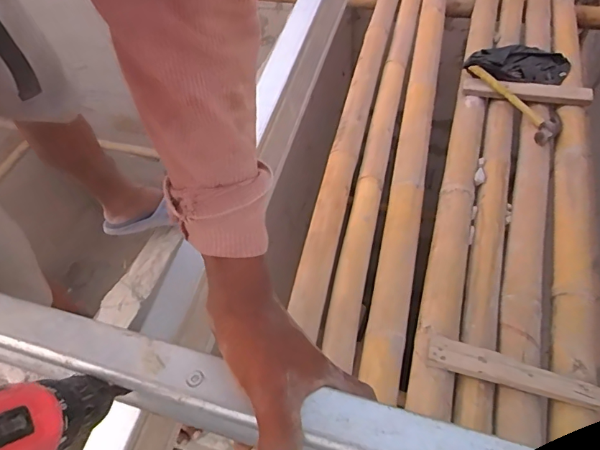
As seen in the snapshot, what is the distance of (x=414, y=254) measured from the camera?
89.0 cm

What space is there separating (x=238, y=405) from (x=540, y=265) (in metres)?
0.76

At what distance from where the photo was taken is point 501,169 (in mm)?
980

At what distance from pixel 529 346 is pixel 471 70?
2.347ft

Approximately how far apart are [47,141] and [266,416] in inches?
25.39

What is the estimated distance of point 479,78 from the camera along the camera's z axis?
1081 millimetres

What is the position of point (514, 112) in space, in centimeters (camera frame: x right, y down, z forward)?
(54.1, -28.3, 106.6)

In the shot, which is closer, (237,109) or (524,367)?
(237,109)

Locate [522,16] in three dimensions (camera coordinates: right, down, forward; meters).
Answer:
(0.705, -0.661, 1.344)

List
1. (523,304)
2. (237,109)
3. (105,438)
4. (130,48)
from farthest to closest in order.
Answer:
(523,304), (105,438), (237,109), (130,48)

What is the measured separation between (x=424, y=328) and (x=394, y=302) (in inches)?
3.26

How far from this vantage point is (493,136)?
3.482ft

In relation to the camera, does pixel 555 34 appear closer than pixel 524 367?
No

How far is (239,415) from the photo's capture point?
27.0 centimetres

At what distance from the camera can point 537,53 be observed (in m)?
1.13

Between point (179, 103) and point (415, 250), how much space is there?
0.72m

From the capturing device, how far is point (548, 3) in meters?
1.31

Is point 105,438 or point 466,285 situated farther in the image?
point 466,285

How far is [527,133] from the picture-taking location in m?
1.03

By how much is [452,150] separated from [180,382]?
0.89 metres

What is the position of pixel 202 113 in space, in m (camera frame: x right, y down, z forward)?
(-0.057, -0.065, 0.253)

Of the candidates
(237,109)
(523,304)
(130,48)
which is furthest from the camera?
(523,304)

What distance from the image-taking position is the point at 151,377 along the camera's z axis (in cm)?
28.9
